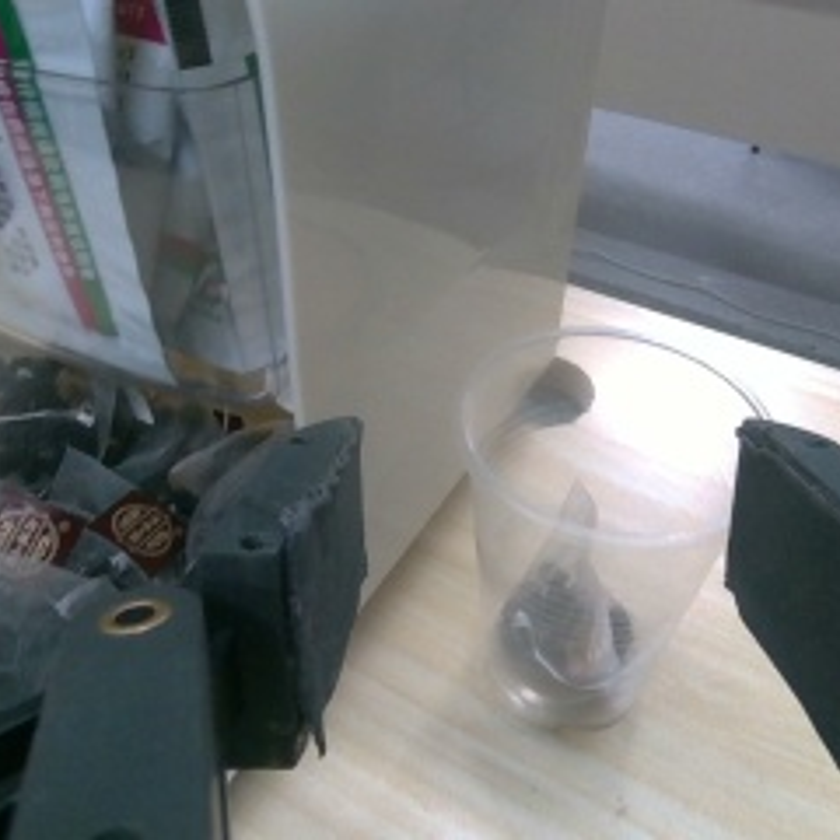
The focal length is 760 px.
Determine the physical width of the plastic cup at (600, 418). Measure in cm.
4.9 cm
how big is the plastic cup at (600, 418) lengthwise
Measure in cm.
10.8 cm
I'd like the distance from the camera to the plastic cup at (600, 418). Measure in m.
0.189 m
